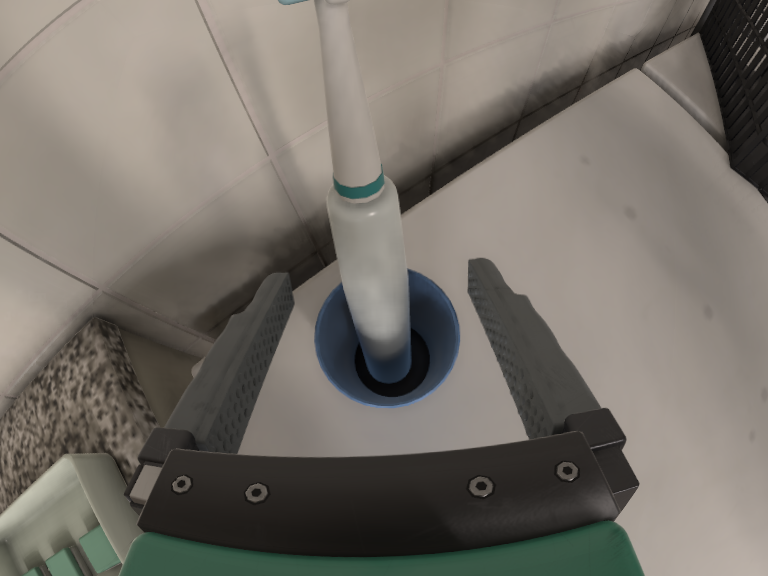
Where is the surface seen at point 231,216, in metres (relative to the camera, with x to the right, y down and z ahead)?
(-0.110, -0.052, 0.250)

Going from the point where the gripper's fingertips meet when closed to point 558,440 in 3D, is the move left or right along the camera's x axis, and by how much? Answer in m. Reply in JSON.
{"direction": "right", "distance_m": 0.034}

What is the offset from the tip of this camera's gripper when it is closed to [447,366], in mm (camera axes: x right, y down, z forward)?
(31, 38, -6)

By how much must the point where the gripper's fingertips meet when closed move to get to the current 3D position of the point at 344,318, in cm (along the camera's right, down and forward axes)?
(-1.9, 1.9, 3.1)

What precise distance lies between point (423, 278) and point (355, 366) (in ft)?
0.316

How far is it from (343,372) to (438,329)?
2.22 inches

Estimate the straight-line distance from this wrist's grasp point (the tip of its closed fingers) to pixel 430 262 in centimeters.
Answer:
10.6

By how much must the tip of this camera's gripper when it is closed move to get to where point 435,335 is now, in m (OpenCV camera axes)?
(0.032, 0.030, 0.042)

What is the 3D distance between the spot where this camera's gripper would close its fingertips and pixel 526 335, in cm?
7.9

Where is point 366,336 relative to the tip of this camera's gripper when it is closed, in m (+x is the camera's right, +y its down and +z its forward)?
(-0.006, 0.025, 0.003)

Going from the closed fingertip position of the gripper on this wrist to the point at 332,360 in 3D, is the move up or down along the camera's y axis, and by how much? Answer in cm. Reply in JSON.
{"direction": "down", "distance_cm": 3.9}

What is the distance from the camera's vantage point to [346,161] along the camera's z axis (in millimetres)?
93

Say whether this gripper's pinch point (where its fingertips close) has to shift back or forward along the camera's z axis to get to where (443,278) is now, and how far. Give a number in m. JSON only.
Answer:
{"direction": "forward", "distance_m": 0.094}

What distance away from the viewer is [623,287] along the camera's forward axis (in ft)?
0.826

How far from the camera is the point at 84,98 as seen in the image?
0.369 ft

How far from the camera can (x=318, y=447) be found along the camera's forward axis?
0.228 metres

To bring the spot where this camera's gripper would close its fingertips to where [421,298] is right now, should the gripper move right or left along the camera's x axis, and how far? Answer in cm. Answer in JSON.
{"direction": "right", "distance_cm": 2.2}

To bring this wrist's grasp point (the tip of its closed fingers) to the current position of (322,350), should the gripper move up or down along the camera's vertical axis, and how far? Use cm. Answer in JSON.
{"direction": "down", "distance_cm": 3.2}

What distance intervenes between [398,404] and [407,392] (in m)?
0.082

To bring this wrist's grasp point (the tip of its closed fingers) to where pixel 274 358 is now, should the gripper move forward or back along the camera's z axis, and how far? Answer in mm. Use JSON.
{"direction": "forward", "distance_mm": 81}
